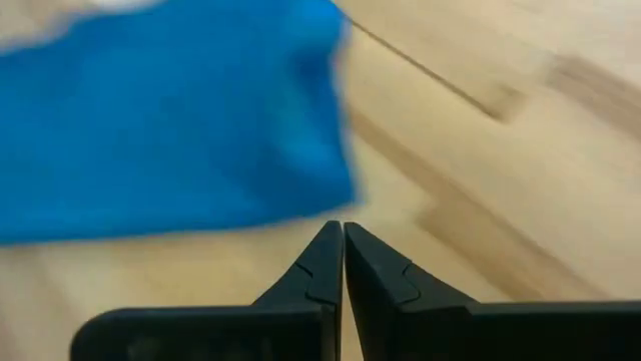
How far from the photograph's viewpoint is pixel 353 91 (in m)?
0.164

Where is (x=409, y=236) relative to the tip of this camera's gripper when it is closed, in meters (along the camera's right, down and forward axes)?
(0.030, 0.007, 0.038)

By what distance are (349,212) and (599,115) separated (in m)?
0.114

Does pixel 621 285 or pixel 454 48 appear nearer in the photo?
pixel 621 285

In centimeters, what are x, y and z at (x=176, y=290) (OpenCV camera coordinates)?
(-7.5, 5.8, 17.1)

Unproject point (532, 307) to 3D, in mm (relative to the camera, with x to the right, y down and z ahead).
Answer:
(25, 15, 38)

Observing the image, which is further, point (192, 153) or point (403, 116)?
point (192, 153)

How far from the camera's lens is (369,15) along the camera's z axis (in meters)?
0.169

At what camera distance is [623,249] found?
0.126m

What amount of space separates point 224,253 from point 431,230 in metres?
0.102

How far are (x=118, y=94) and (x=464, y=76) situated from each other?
197mm

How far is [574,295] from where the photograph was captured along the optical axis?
0.128 m

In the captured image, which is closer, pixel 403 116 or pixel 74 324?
pixel 403 116

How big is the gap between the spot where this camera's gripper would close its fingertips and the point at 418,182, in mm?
56

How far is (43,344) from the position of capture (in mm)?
186

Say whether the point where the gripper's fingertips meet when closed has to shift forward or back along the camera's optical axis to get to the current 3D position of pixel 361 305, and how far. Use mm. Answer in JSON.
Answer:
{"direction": "back", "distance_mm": 24}

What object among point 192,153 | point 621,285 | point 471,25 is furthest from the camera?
point 192,153

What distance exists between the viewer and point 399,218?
0.149m

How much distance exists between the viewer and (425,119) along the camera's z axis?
153 millimetres

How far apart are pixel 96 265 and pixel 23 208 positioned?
70 mm

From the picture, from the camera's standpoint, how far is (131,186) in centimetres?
18.6

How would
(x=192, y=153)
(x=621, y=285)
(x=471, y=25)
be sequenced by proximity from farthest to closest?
(x=192, y=153) → (x=471, y=25) → (x=621, y=285)

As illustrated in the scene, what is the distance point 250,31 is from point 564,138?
16.2 centimetres

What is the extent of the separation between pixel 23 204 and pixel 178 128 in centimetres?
12.0

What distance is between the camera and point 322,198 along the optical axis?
159mm

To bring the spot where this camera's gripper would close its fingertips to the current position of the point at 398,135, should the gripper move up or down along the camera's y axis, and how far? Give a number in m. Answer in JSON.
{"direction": "up", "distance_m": 0.039}

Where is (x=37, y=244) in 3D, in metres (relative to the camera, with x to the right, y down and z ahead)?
(-0.175, 0.040, 0.200)
